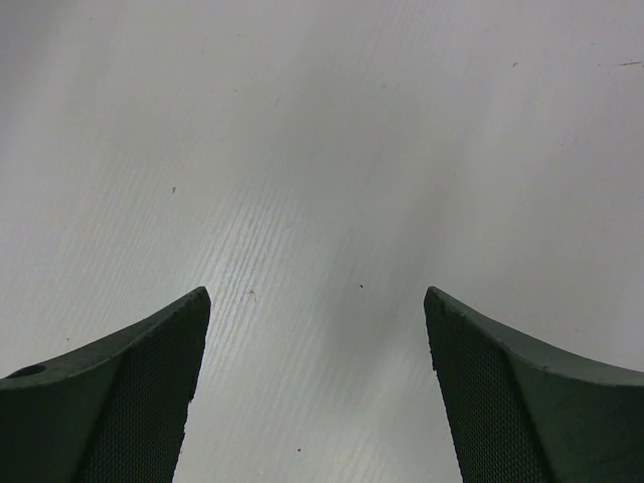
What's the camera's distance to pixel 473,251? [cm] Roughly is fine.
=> From the lens, pixel 473,251 is about 23 cm away.
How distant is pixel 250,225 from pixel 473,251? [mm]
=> The segment joining pixel 473,251 and pixel 250,225 has a length of 134 mm.
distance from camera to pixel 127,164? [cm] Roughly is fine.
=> From the viewpoint of this photo, pixel 127,164 is 26 cm away.
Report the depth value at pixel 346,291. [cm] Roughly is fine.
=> The z-distance from the camera to pixel 346,291 is 23 cm.
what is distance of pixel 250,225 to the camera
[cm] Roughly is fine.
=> Pixel 250,225 appears at a camera distance of 24 cm.
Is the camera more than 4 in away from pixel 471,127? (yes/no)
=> yes
